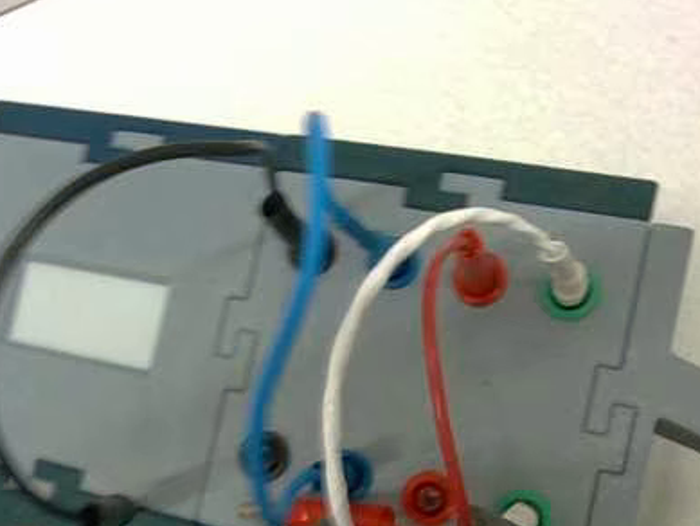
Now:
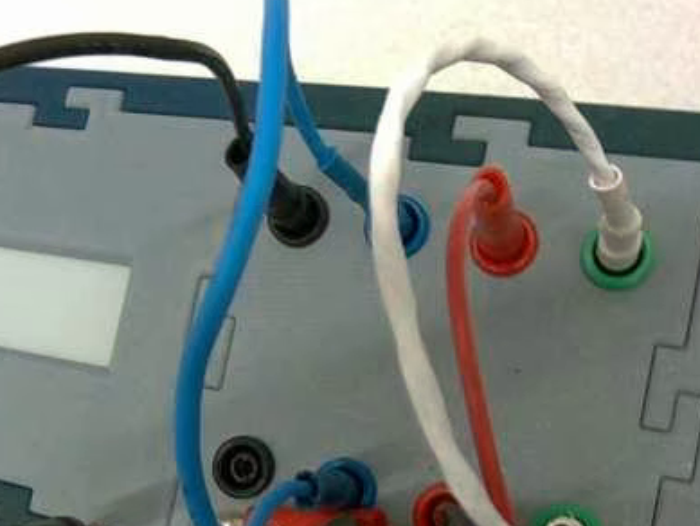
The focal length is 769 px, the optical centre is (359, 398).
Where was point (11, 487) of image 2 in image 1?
[64, 469]
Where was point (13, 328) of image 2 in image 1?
[66, 335]
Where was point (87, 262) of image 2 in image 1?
[130, 281]
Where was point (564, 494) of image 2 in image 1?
[522, 482]
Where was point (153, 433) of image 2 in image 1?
[187, 426]
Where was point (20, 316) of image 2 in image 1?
[72, 325]
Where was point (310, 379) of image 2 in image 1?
[319, 385]
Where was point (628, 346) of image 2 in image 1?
[576, 366]
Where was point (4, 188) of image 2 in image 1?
[58, 214]
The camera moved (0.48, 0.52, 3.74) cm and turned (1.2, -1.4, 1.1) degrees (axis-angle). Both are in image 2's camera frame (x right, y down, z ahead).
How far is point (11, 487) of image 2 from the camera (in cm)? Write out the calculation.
Match in image 1: (64, 469)
Lens distortion: small
Without the rotation = (64, 469) rotated by (-1.2, 1.4, -1.1) degrees = (86, 490)
Parallax in x = 86 − 11 = 75 px
Pixels from centre = 86 − 359 = -273 px
Depth = (focal length × move right − pixels from centre × move ahead) ÷ parallax = (769 × 0.48 − (-273) × 3.74) ÷ 75 = (369.12 − (-1021.02)) ÷ 75 = 1390.14 ÷ 75 = 18.5 cm
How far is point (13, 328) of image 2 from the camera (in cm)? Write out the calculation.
Match in image 1: (66, 335)
Lens distortion: small
Without the rotation = (66, 335) rotated by (-1.2, 1.4, -1.1) degrees = (87, 357)
Parallax in x = 87 − 13 = 74 px
Pixels from centre = 87 − 359 = -272 px
Depth = (focal length × move right − pixels from centre × move ahead) ÷ parallax = (769 × 0.48 − (-272) × 3.74) ÷ 74 = (369.12 − (-1017.28)) ÷ 74 = 1386.4 ÷ 74 = 18.7 cm
